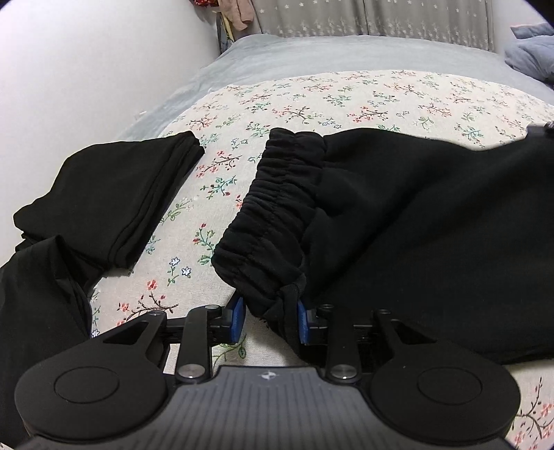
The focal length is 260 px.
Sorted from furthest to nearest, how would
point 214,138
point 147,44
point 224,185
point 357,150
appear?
point 147,44 > point 214,138 > point 224,185 > point 357,150

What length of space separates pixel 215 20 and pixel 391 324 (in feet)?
8.10

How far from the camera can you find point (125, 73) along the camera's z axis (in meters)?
1.00

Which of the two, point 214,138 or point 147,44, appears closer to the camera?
point 214,138

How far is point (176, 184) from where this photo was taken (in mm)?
270

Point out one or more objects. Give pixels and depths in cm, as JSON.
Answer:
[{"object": "folded black garment", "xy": [114, 204], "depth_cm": 23.5}, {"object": "floral bed cover", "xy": [346, 100], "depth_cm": 33.0}, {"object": "black pants", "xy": [433, 225], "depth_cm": 15.1}]

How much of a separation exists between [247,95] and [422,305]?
0.44m

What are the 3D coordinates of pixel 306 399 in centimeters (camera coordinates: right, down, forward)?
(0.9, 3.8, 5.2)

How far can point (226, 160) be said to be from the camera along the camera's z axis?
0.29m

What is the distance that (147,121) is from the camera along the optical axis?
467 millimetres

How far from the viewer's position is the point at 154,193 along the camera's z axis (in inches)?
9.48

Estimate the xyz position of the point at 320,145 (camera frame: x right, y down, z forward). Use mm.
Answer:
(37, -66, 172)

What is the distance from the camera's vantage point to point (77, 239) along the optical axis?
0.21 m

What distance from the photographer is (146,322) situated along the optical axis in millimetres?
85

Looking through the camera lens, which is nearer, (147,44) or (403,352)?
(403,352)

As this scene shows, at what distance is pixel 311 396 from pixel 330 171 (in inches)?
5.56

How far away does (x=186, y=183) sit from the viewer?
0.919ft

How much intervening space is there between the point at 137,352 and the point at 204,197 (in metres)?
0.20
